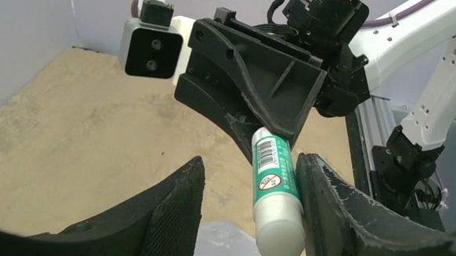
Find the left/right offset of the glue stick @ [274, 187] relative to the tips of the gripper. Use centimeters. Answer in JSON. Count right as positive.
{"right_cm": 0.8}

